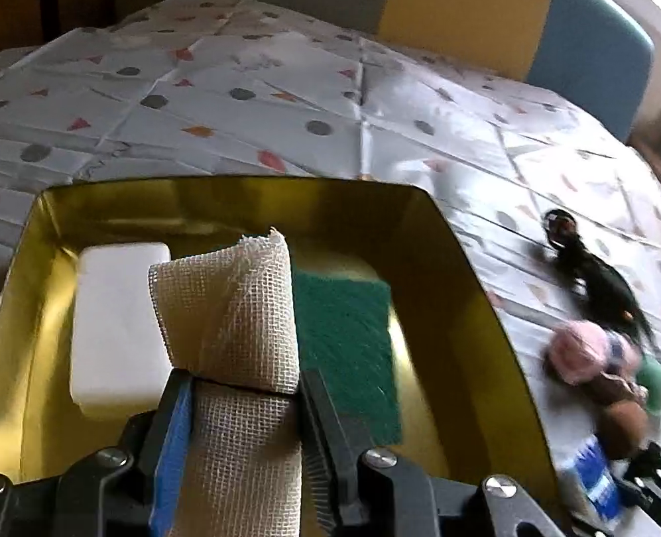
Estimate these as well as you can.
Seen from the camera, the spot at pixel column 35, row 336 lies at a depth of 192 mm.
The distance separating the spot at pixel column 522, row 142 and the spot at pixel column 192, row 453 is roughly 666 mm.
The straight-line distance between the spot at pixel column 0, row 108 and the spot at pixel column 344, row 334 is 442 mm.
The spot at pixel column 35, row 336 and the spot at pixel column 503, row 170 are 543 mm apart.
In the depth comparison of the spot at pixel column 522, row 142 and the spot at pixel column 0, row 108, the closer one is the spot at pixel column 0, row 108.
